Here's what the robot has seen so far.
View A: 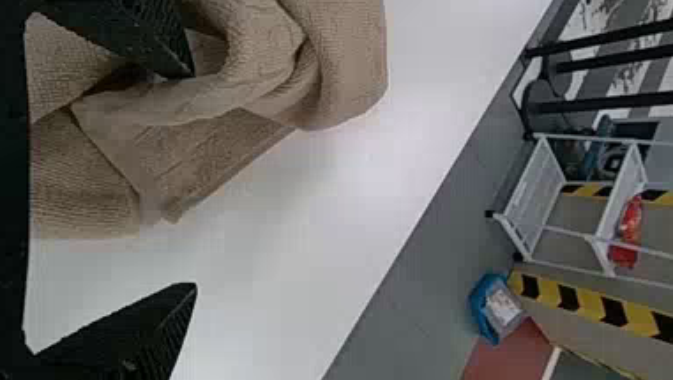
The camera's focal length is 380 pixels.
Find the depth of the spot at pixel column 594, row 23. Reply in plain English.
Its depth is about 2.39 metres.

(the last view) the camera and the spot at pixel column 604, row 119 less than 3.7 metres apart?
Yes

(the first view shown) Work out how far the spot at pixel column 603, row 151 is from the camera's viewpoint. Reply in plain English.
I'd estimate 2.20 metres.

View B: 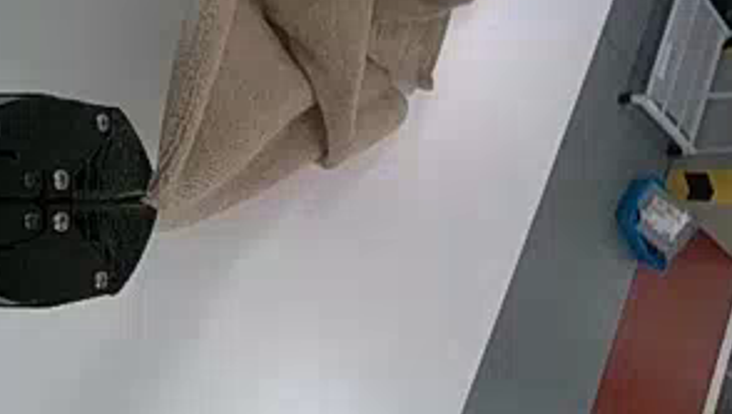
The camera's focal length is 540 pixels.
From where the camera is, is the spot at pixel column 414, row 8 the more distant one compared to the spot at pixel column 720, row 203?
No

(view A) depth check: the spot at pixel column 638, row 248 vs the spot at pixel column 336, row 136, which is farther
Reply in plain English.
The more distant is the spot at pixel column 638, row 248.

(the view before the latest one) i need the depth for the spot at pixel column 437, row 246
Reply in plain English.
The depth is 1.67 metres.

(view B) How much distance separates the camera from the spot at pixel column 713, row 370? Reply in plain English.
About 2.52 metres from the camera.

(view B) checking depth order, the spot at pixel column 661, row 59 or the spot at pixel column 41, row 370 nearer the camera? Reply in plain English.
It looks like the spot at pixel column 41, row 370 is nearer.

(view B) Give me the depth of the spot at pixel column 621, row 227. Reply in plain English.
2.03 metres.

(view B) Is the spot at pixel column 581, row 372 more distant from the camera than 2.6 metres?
No

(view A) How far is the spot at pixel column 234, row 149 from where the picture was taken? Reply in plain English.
I'd say 0.28 metres.

